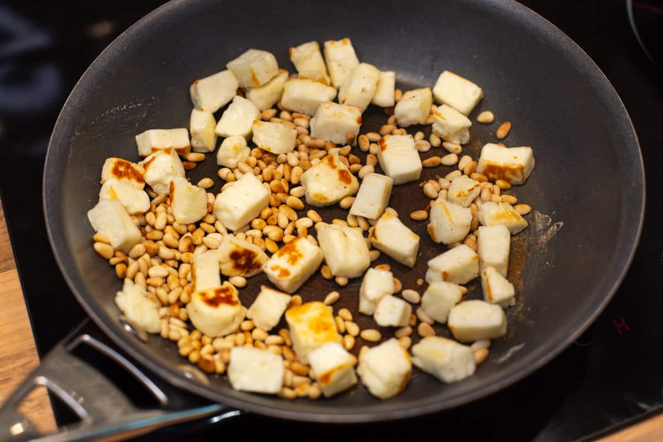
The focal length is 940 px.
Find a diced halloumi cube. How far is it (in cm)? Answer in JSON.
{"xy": [444, 358], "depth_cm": 37.8}
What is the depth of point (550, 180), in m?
0.46
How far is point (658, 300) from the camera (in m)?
0.42
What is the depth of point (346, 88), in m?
0.48
